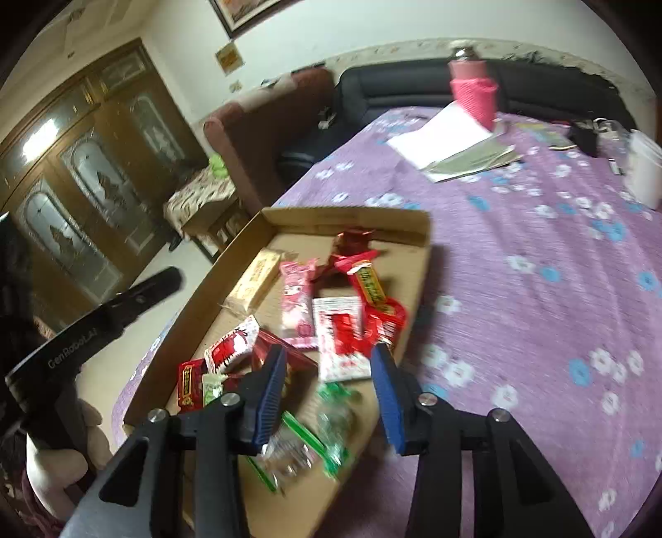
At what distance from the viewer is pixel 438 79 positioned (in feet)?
2.974

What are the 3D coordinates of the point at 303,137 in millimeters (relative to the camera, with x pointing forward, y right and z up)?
(1309, -141, 870)

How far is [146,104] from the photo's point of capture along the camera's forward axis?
1.767 m

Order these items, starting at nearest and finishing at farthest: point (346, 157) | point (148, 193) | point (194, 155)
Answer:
point (346, 157) < point (148, 193) < point (194, 155)

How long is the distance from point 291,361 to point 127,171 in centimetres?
308.6

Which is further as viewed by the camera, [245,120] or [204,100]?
[204,100]

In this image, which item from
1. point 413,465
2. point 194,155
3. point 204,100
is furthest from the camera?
point 194,155

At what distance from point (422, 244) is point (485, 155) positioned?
0.659 feet

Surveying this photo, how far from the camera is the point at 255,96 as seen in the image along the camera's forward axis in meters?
1.010

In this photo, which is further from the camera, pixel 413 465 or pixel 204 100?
pixel 204 100

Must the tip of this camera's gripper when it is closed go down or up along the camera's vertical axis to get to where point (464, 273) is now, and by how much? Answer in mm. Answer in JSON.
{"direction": "up", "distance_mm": 47}

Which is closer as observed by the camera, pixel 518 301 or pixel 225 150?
pixel 518 301

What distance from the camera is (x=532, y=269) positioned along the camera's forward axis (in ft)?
0.567

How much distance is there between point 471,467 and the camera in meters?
0.110

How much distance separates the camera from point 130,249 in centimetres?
225.4

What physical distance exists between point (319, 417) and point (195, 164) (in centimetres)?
334.1

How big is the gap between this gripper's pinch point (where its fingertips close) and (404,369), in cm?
7.1

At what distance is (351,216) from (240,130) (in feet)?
3.706

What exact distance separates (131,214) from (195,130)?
1264mm

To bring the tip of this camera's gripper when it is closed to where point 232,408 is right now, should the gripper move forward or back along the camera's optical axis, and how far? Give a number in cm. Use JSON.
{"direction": "back", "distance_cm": 5.9}

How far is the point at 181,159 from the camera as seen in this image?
7.978ft

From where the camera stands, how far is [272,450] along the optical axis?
0.136 meters

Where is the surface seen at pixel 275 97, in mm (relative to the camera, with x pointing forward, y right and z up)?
(1078, -277, 1017)

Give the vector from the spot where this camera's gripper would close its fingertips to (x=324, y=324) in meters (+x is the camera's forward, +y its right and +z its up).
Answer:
(0.068, -0.003, 0.007)

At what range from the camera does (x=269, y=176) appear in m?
1.277

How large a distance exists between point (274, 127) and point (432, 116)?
1007mm

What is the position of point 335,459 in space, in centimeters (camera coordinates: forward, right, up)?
(13.6, 0.6, -11.1)
